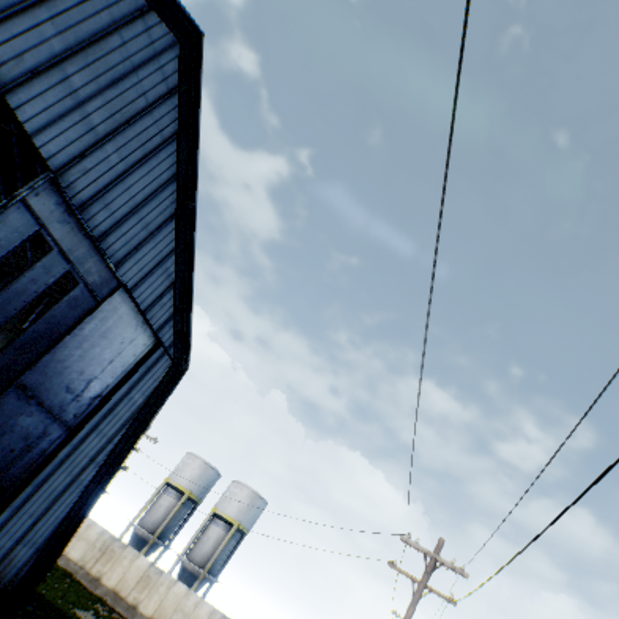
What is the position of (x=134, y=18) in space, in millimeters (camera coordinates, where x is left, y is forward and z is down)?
(4765, 15110, -8131)

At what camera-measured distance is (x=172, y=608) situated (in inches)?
1458

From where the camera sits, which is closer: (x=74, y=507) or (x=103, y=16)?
(x=103, y=16)

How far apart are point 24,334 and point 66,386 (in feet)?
9.83

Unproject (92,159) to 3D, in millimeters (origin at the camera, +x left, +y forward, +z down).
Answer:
(6193, 15737, -4321)

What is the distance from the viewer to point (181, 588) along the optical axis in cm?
3775

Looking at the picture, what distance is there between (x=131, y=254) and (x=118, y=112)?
15.3 ft

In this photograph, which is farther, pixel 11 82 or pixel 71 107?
pixel 71 107

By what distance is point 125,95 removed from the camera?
15.8 m

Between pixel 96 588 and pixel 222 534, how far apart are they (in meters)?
10.6

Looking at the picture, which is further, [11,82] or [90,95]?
[90,95]

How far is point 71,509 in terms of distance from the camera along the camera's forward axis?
2082cm

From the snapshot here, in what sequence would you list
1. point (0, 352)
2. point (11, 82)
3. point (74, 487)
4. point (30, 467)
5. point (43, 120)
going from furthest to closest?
point (74, 487)
point (30, 467)
point (0, 352)
point (43, 120)
point (11, 82)

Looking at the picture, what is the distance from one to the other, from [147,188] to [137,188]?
39 centimetres

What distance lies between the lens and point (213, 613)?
36.4 meters

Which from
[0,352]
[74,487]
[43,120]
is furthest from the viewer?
[74,487]

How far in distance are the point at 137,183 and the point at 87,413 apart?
8.61m

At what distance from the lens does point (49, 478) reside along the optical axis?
1926cm

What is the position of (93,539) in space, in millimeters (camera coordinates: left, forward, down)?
(16386, 40863, 17905)

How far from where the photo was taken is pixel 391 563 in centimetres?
1541

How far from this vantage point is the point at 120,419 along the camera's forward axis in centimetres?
2125

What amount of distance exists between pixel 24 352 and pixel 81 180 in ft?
17.6

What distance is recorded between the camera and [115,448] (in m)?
21.5
